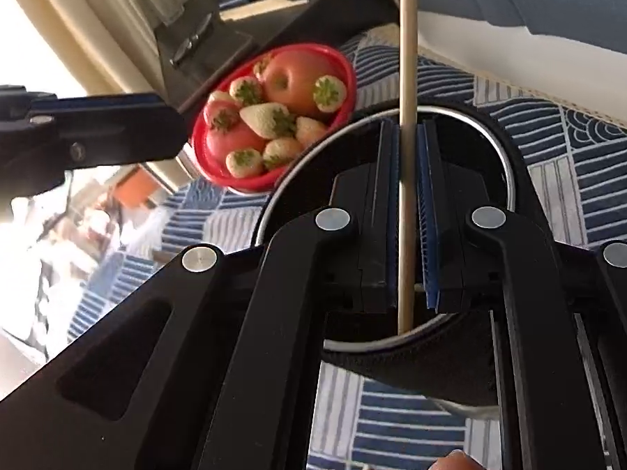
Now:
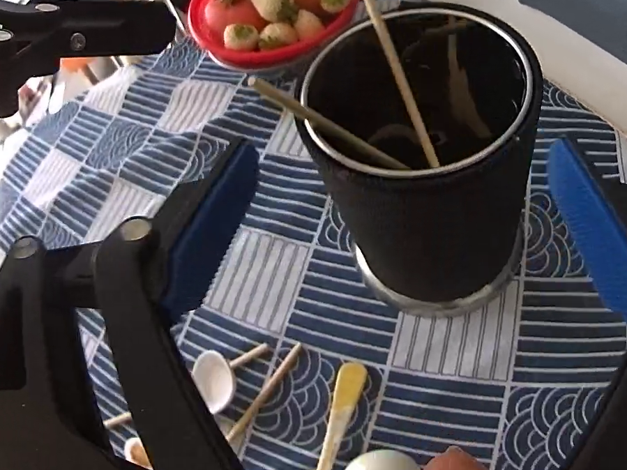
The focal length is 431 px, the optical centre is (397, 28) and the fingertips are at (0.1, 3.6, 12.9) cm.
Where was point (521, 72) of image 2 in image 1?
[496, 159]
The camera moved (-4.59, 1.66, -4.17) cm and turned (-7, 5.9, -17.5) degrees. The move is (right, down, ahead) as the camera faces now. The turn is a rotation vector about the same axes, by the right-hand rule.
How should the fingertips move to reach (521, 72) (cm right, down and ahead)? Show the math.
Same point in image 1: (496, 159)
Lens distortion: small
Without the rotation = (496, 159) rotated by (7, -5.9, 17.5) degrees = (415, 118)
Parallax in x = 415 − 521 = -106 px
Pixels from centre = 415 − 397 = 18 px
Depth = (focal length × move right − pixels from centre × move ahead) ÷ parallax = (431 × (-4.59) − 18 × (-4.17)) ÷ (-106) = (-1978.29 − (-75.06)) ÷ (-106) = -1903.23 ÷ (-106) = 18.0 cm
Right of the camera ≈ 5.3 cm
Down from the camera ≈ 1.9 cm
From the fingertips = (right, down, depth) − fingertips = (5.3, 1.9, 18.0) − (0.1, 3.6, 12.9) = (5.2, -1.7, 5.1) cm
Between the fingers? no
